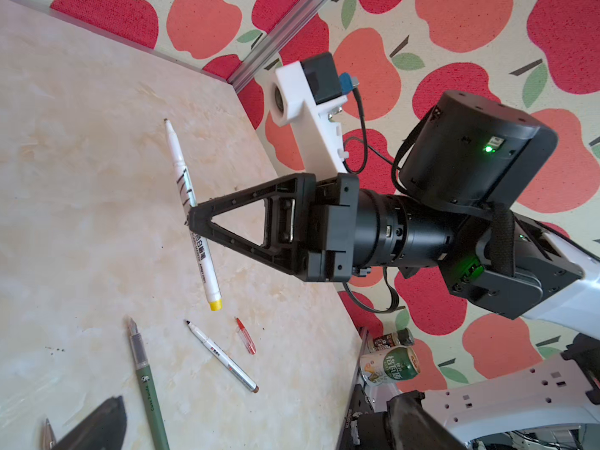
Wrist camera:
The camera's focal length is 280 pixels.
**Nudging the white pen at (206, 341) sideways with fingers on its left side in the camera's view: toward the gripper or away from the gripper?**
Toward the gripper

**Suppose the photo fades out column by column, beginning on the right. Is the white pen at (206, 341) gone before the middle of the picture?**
No

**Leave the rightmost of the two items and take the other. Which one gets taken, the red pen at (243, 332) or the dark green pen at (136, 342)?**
The dark green pen

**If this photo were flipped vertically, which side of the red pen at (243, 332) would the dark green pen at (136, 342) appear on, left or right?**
Left

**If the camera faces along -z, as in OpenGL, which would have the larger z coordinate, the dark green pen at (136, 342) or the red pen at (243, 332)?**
The dark green pen

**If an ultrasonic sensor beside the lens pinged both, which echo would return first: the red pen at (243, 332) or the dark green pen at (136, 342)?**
The dark green pen

